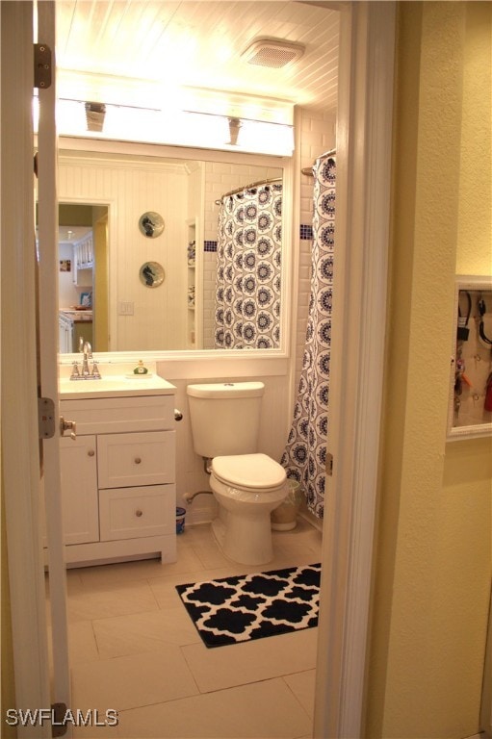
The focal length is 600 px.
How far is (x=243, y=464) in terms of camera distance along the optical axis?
299 cm

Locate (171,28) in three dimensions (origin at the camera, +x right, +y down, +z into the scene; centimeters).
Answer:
(-29, -133, 233)

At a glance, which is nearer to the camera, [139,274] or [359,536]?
[359,536]

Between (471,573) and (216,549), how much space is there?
168 cm

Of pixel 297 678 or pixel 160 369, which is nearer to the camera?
pixel 297 678

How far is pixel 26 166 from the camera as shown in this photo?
1263mm

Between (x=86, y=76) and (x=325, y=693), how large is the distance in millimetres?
2785

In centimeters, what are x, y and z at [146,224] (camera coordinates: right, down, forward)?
(-54, -78, 323)

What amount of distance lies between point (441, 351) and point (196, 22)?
1.66m

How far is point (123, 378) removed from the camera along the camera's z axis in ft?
10.1

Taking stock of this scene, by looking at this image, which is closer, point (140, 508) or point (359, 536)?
point (359, 536)

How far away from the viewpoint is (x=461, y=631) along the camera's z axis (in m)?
1.66

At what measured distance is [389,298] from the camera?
1470 mm

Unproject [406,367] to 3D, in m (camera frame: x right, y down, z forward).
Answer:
(0.39, -0.01, 1.45)

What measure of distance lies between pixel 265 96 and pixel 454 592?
8.53 feet

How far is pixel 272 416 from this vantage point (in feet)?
11.6

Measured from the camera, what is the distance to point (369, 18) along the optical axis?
54.4 inches

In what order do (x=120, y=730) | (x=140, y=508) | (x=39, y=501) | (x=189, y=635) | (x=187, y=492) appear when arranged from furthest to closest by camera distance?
(x=187, y=492) > (x=140, y=508) > (x=189, y=635) > (x=120, y=730) > (x=39, y=501)

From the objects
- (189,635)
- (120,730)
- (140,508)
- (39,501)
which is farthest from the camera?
(140,508)

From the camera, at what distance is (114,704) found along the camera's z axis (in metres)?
1.93

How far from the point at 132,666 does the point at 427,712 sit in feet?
3.41

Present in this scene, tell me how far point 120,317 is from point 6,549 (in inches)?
79.0

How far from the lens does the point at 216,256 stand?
3404mm
